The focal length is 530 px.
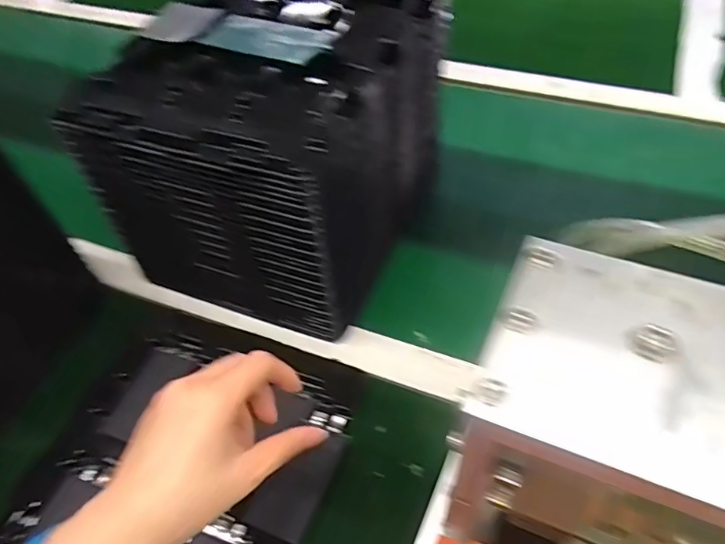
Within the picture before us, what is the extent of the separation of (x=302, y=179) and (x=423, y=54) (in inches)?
8.01

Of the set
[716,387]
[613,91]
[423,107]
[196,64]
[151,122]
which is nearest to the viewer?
[716,387]

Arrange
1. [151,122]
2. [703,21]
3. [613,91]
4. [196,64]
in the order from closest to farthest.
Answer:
[151,122], [196,64], [613,91], [703,21]

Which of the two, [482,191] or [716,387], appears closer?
[716,387]

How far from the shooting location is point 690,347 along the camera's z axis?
0.560 ft

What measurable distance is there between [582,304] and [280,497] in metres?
0.27

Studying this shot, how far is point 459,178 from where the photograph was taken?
0.63 meters

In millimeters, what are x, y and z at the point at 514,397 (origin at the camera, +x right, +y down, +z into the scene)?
(47, 39, 164)

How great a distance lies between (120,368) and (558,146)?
0.52 meters

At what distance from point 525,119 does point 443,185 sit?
116mm

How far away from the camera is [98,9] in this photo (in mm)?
1047

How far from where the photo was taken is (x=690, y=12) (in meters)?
0.77

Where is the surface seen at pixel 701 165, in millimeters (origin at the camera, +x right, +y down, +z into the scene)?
(371, -114, 602)

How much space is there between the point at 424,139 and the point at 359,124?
188 millimetres

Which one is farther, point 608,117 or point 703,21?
point 703,21

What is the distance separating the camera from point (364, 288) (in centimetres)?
49.2

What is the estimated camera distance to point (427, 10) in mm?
476

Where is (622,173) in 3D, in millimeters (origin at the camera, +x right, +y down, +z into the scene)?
(300, -111, 630)

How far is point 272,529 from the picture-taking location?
1.169 ft

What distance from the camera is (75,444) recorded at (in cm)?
41.5

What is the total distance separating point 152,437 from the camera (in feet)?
0.94

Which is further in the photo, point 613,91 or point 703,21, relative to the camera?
point 703,21

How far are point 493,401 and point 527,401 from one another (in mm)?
11
